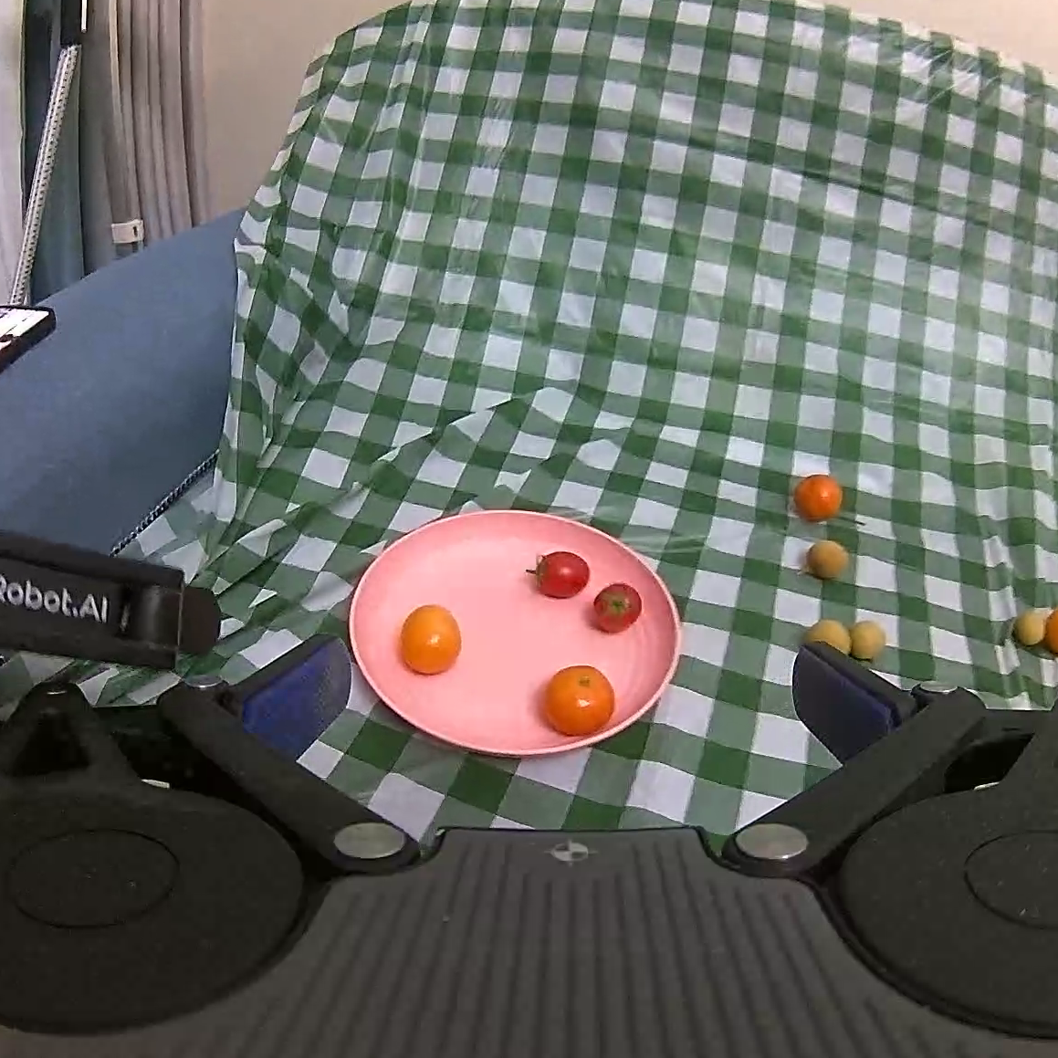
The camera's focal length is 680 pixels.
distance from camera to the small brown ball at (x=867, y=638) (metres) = 0.410
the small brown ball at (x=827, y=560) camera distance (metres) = 0.477
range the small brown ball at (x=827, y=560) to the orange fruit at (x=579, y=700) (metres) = 0.233
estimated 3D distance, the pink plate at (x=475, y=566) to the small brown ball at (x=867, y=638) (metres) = 0.267
